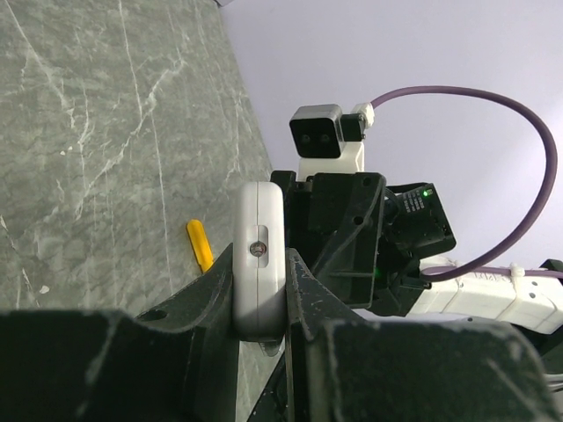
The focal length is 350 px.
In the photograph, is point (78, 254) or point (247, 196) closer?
point (247, 196)

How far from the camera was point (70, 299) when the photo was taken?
0.891 feet

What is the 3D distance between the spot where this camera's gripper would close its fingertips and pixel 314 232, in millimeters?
136

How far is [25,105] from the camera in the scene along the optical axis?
11.11 inches

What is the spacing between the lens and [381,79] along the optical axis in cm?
73.6

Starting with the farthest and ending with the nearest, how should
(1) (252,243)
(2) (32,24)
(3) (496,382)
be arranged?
(2) (32,24), (1) (252,243), (3) (496,382)

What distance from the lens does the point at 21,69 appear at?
0.947 feet

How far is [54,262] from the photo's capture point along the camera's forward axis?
26.8 cm

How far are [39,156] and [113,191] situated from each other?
0.074 meters

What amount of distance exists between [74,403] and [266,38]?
87.0 centimetres

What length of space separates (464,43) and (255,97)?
454 mm

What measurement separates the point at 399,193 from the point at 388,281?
3.61 inches

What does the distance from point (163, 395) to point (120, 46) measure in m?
0.480

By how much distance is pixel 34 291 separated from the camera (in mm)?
249

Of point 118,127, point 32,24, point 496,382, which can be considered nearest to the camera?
point 496,382

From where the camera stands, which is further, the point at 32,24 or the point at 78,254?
the point at 32,24

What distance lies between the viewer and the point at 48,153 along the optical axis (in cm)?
29.0

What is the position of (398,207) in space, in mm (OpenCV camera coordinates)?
(112, -6, 327)

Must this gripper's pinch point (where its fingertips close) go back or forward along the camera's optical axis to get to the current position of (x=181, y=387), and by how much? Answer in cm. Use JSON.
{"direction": "back", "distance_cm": 11.0}

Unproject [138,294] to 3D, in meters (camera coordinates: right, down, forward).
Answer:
(-0.139, 0.080, 0.336)

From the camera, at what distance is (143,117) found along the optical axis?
1.380 feet

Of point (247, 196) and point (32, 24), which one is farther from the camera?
point (32, 24)

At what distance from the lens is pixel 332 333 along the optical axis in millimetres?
34

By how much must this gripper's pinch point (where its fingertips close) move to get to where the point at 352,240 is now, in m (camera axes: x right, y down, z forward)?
(0.058, 0.002, 0.099)

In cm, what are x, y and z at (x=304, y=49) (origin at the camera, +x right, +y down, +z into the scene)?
(5.5, -36.8, 77.0)

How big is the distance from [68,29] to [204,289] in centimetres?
38.4

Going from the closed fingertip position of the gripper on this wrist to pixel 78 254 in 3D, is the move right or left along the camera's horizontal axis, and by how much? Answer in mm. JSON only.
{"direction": "left", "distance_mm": 165}
